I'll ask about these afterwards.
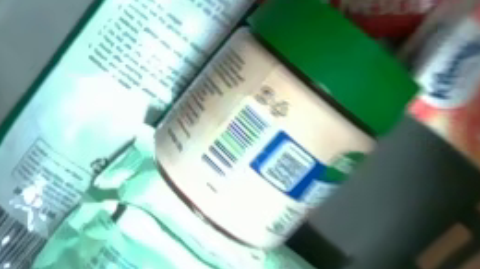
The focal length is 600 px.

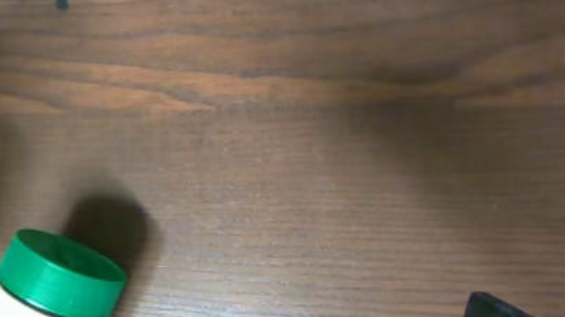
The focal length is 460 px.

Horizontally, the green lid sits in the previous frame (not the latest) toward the right.
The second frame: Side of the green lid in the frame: left.
